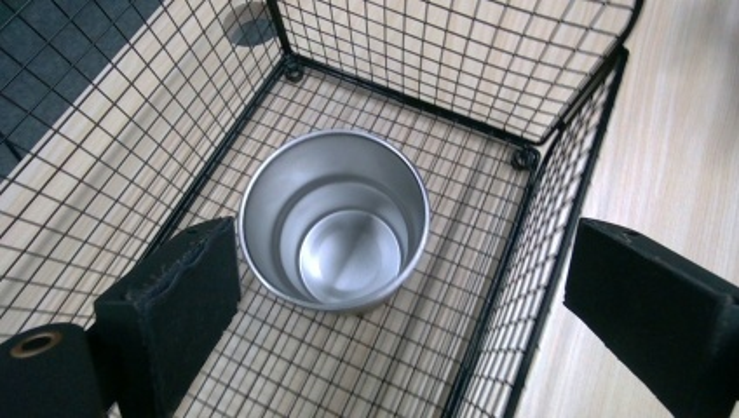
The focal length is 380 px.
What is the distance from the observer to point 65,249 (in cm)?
25.0

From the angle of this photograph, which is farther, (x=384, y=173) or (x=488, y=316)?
(x=488, y=316)

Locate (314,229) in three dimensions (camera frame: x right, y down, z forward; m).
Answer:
(-0.035, 0.013, 0.244)

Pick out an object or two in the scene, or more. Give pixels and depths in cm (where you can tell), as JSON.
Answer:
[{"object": "basket", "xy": [556, 175]}, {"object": "empty cup", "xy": [337, 216], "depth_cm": 24.8}]

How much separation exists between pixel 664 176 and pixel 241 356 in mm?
300

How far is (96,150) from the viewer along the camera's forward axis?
27.7 cm

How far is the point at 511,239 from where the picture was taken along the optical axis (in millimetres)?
238

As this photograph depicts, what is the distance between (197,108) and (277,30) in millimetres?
85

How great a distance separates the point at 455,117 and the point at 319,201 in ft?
0.391

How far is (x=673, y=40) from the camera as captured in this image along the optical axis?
29.7cm

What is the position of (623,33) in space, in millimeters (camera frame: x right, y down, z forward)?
(108, -75, 161)

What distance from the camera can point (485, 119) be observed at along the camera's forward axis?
0.278 meters

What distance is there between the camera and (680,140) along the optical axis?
0.874 feet

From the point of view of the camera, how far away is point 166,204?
0.247m

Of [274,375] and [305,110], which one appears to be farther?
[305,110]

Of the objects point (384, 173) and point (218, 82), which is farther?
point (218, 82)

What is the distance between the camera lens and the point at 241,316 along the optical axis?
0.231m

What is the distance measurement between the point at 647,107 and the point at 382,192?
21.9cm
